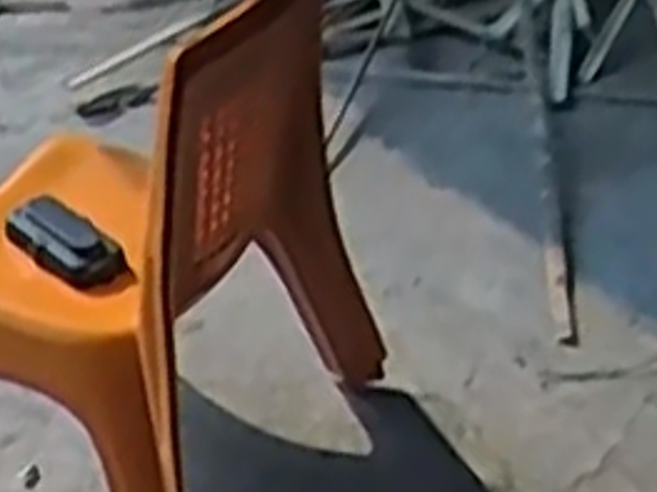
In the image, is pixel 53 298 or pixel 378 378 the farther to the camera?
pixel 378 378

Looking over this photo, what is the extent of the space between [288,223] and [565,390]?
36.8cm

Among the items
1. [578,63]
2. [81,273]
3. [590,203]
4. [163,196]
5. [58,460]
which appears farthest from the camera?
[578,63]

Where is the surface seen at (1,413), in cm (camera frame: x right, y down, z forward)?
(-31.5, 16.1, 145.0)

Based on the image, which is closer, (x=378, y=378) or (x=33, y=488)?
(x=33, y=488)

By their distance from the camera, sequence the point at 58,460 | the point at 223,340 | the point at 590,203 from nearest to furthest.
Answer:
the point at 58,460
the point at 223,340
the point at 590,203

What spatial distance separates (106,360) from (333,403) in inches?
15.23

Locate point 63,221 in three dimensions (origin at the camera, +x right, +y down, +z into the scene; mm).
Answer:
(-223, -21, 1274)

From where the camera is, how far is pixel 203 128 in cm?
110.6

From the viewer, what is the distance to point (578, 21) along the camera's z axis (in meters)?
2.809

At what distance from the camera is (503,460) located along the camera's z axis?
1.359m

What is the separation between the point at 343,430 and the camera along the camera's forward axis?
1.406 m

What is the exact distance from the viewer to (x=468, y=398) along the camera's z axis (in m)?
1.475

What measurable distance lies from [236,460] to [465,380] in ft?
0.903

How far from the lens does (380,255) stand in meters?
1.733

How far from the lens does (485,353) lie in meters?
1.563

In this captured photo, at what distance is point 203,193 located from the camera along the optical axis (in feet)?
3.746

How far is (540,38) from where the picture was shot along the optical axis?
2758 mm

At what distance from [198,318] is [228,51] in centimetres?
55.1

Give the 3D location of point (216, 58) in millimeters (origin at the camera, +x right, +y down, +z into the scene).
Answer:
(-79, -131, 1066)

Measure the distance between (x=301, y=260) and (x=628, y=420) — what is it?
37.3 centimetres

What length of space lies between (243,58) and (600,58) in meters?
1.639
